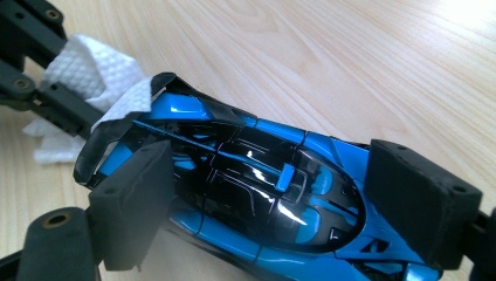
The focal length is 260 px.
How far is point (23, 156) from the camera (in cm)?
15.5
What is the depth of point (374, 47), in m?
0.184
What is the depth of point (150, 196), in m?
0.070
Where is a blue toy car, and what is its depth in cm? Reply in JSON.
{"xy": [270, 207], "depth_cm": 9.2}
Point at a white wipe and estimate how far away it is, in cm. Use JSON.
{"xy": [101, 73], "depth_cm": 12.0}
